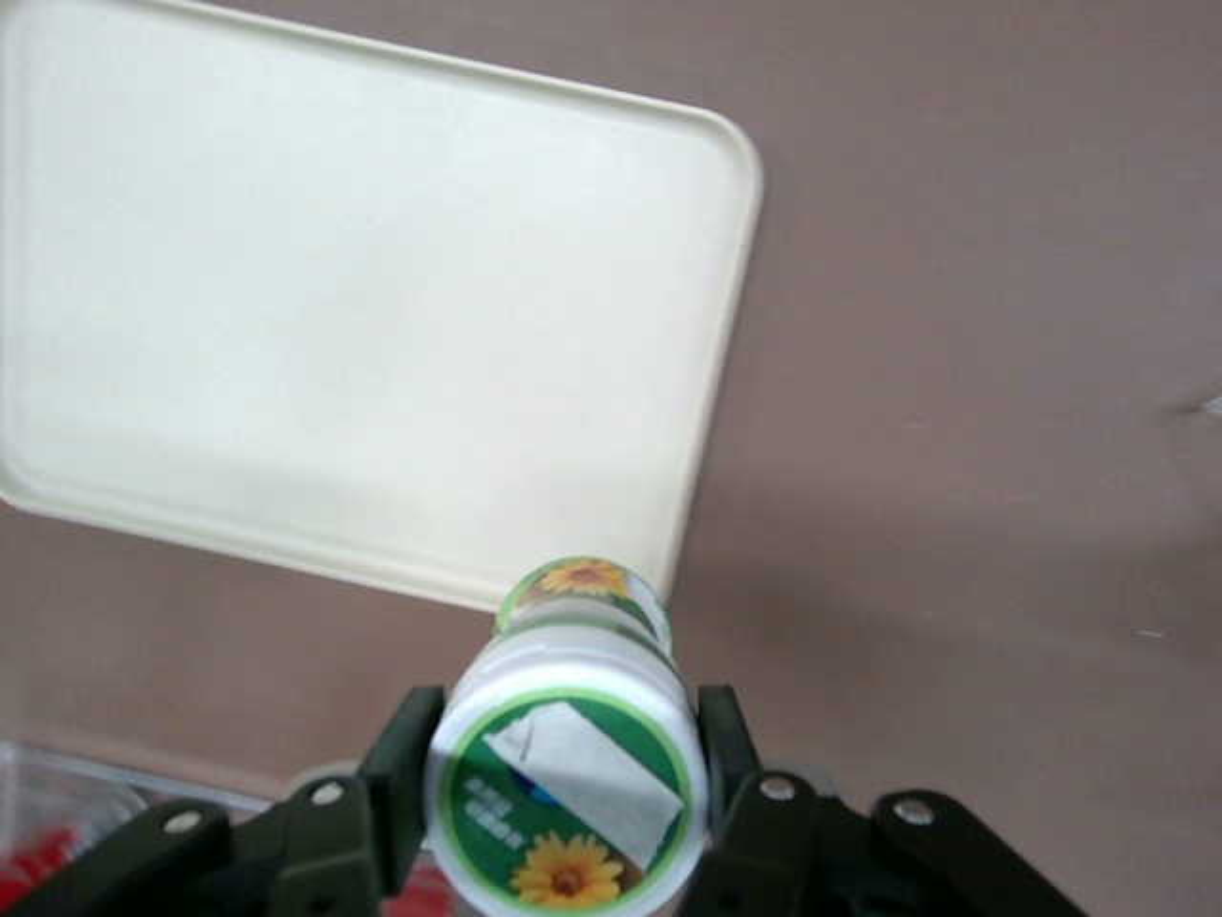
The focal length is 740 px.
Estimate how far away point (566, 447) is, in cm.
38.7
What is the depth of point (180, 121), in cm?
36.1
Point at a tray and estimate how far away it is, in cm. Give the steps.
Position in the image: (371, 314)
Opposite edges: (283, 563), (391, 45)
Size in pixels = √((391 − 283)² + (563 − 45)²) = 529 px
Real size ≈ 27.4 cm
Distance = focal length × real size / size in pixels = 740 × 27.4 / 529 = 38.3 cm
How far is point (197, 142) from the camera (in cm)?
36.2
